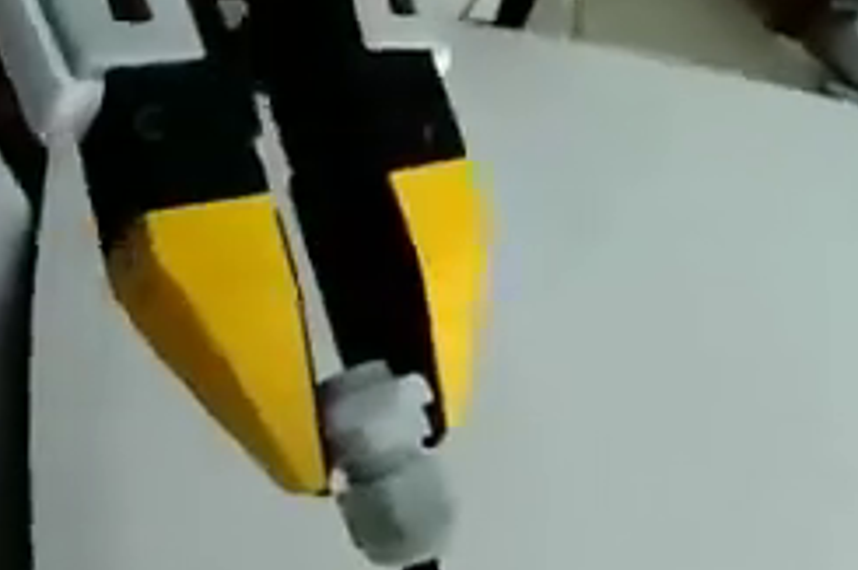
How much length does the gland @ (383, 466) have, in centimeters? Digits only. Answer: 3.4
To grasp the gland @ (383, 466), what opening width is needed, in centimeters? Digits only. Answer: 1.7
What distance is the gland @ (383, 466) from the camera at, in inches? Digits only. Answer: 4.6
